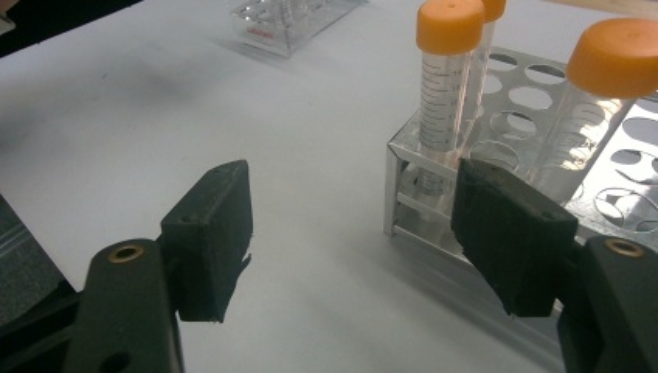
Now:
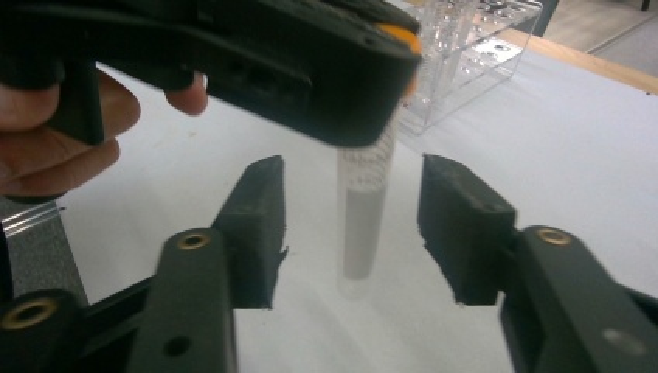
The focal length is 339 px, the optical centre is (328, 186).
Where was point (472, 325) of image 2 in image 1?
[318, 171]
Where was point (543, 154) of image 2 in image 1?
[387, 51]
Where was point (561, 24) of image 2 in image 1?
out of view
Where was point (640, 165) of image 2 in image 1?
hidden
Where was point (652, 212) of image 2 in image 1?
hidden
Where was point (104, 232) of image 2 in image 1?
[29, 180]
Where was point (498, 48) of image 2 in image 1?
out of view
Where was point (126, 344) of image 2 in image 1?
on the gripper
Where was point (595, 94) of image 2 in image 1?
out of view
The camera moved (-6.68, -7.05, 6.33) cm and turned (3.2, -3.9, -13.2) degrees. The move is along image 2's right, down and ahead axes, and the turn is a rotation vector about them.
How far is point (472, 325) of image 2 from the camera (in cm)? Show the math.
In image 1: (318, 171)
Lens distortion: small
Corrected for the turn = (318, 171) rotated by (-3.2, 3.9, 13.2) degrees = (342, 191)
Shift in y = 191 − 325 = -134 px
Pixels from centre = 191 − 186 = 5 px
Depth = (focal length × move down − pixels from centre × move ahead) / shift = (339 × (-7.05) − 5 × 6.33) / (-134) = (-2389.95 − 31.65) / (-134) = -2421.6 / (-134) = 18.1 cm
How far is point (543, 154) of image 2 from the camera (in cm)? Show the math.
In image 1: (387, 51)
Lens distortion: small
Corrected for the turn = (387, 51) rotated by (-3.2, 3.9, 13.2) degrees = (437, 90)
Shift in x = 437 − 543 = -106 px
Pixels from centre = 437 − 328 = 109 px
Depth = (focal length × move right − pixels from centre × move ahead) / shift = (339 × (-6.68) − 109 × 6.33) / (-106) = (-2264.52 − 689.97) / (-106) = -2954.49 / (-106) = 27.9 cm
